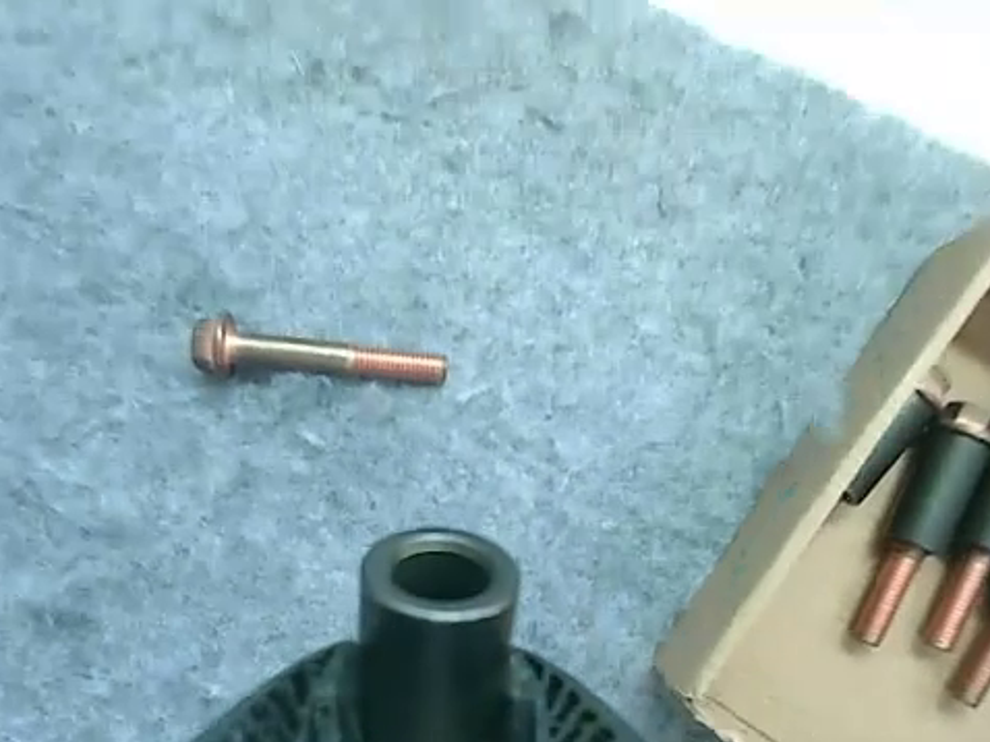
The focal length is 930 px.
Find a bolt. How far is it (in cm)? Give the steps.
Pixel: (222, 351)
Edges: (193, 343), (423, 353)
Size in the image = sqrt((423 - 193)^2 + (353 - 343)^2) = 230 px
Real size ≈ 6.8 cm
Distance = focal length * real size / size in the image = 930 * 6.8 / 230 = 27.5 cm
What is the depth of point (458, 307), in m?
0.290
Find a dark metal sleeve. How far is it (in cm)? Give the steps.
Pixel: (953, 457)
Edges: (913, 545), (964, 434)
Size in the image = sqrt((964 - 913)^2 + (545 - 434)^2) = 122 px
Real size ≈ 3.5 cm
Distance = focal length * real size / size in the image = 930 * 3.5 / 122 = 26.7 cm
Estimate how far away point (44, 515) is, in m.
0.292
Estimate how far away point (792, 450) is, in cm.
28.6
